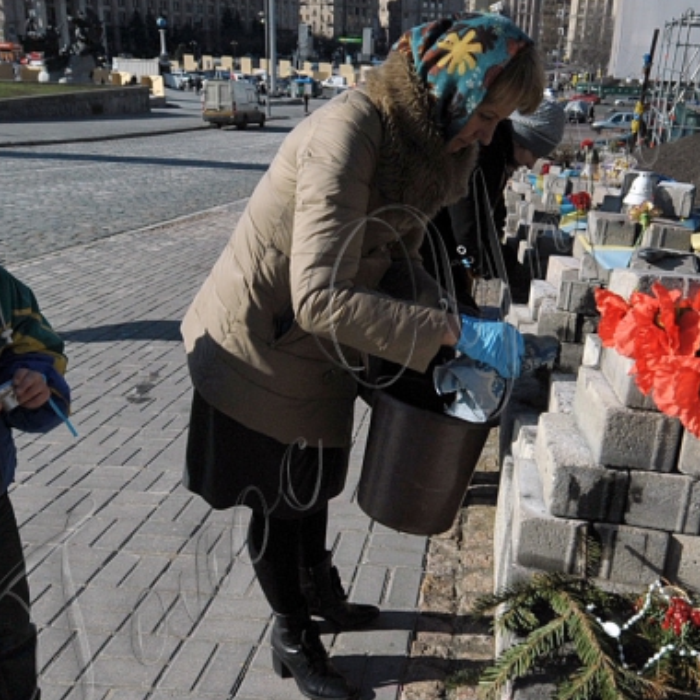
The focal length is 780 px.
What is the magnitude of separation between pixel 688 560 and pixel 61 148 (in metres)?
20.2

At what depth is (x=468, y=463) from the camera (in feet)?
8.08

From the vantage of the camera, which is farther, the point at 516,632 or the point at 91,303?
the point at 91,303

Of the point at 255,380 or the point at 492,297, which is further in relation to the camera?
the point at 492,297

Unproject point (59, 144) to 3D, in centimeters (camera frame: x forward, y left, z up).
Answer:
(2089, 766, 545)

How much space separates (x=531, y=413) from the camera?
371 cm

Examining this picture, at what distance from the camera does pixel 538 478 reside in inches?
116

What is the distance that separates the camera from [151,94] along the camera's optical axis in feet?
128

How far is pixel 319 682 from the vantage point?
2.68 meters

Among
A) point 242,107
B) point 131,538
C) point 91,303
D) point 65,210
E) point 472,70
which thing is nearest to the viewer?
point 472,70

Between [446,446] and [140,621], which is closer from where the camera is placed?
[446,446]

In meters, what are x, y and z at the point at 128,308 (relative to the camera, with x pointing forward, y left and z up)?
(7.25, 2.03, 0.38)

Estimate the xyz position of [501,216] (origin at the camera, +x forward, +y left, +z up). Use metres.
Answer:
(4.63, -0.92, 0.80)

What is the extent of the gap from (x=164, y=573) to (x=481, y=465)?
6.22 feet

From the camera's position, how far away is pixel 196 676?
2.82 metres

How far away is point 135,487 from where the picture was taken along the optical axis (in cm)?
412

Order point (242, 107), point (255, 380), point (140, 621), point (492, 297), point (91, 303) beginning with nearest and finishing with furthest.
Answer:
point (255, 380)
point (140, 621)
point (492, 297)
point (91, 303)
point (242, 107)

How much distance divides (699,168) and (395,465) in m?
8.91

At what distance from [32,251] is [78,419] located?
497cm

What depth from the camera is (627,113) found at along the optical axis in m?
26.0

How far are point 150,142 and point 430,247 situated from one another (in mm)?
21124

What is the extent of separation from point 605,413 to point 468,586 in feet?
3.80

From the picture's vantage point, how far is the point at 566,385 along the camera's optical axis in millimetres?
3393
